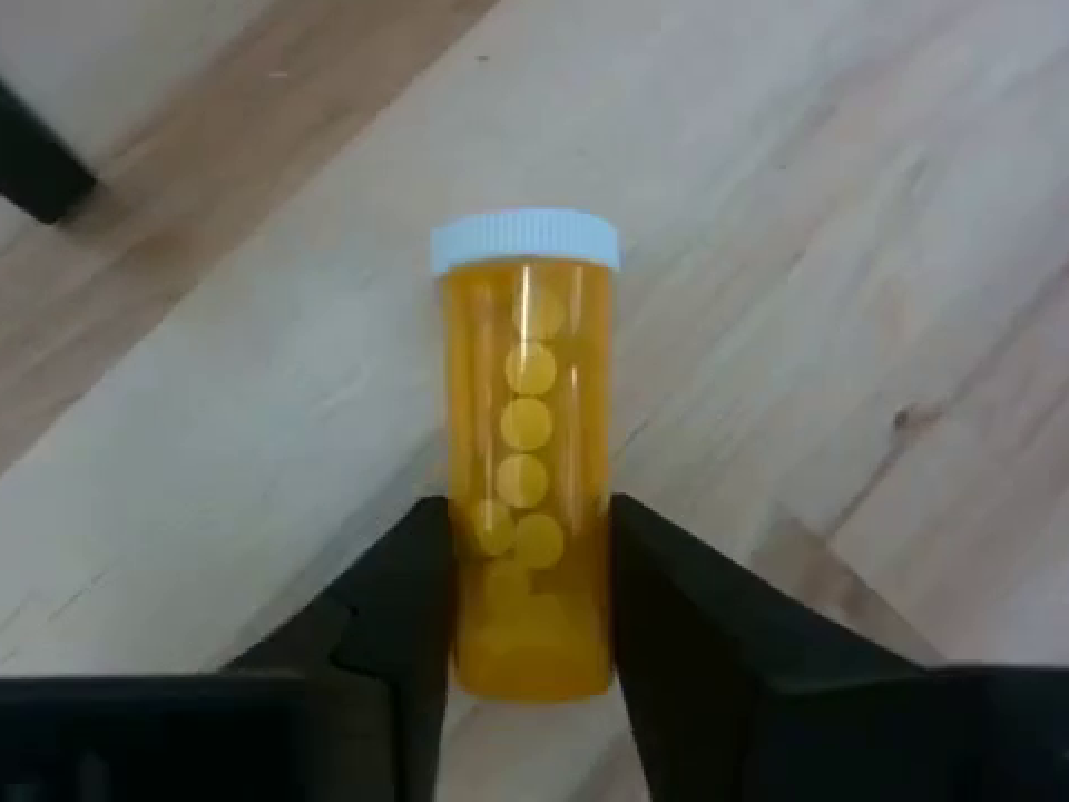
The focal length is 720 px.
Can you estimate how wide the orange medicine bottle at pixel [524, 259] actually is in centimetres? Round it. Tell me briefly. Roughly 2 cm.
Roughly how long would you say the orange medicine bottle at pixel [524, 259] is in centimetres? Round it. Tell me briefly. Looks like 6 cm.
